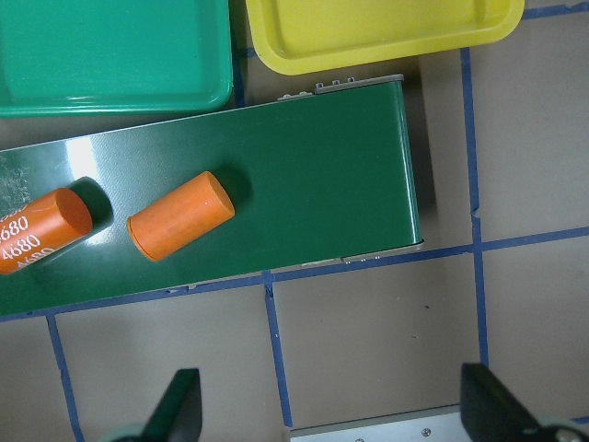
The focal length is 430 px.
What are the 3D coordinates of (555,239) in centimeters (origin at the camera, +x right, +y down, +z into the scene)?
(29.1, 2.1, 48.0)

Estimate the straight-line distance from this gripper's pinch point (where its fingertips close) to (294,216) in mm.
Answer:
242

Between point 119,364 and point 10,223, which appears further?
point 119,364

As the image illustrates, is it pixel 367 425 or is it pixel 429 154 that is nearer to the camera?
pixel 429 154

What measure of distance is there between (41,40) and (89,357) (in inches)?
13.44

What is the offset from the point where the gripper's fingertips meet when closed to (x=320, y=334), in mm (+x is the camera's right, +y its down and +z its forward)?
(16, 72, 329)

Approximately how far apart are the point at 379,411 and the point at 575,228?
307 millimetres

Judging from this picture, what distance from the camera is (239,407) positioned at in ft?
1.647

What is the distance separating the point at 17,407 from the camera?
0.492 meters

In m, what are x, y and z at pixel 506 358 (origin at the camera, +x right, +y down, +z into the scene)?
(0.248, 0.162, 0.504)

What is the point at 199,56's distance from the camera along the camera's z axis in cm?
43.1

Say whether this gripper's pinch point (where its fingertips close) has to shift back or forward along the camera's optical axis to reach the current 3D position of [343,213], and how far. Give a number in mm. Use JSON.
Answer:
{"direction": "forward", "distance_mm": 234}

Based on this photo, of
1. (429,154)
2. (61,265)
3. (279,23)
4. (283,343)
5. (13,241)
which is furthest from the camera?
(283,343)

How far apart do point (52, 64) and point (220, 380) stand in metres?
0.382

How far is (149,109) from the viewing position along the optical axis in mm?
417

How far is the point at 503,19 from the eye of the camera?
0.413 metres

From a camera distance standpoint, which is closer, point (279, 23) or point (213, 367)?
point (279, 23)

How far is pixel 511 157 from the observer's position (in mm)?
462

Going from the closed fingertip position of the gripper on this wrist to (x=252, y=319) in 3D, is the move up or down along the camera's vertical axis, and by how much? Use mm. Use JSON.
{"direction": "down", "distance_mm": 53}

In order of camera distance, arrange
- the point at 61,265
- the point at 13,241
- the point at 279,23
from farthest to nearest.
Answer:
1. the point at 279,23
2. the point at 61,265
3. the point at 13,241

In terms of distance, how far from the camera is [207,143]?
381mm

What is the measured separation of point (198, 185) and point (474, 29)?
1.010 feet

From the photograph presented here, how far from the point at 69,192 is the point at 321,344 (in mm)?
306

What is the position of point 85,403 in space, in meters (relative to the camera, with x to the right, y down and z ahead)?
(-0.245, 0.212, 0.494)

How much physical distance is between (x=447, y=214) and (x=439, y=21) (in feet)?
0.655

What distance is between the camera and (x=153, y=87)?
436 mm

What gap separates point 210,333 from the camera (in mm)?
485
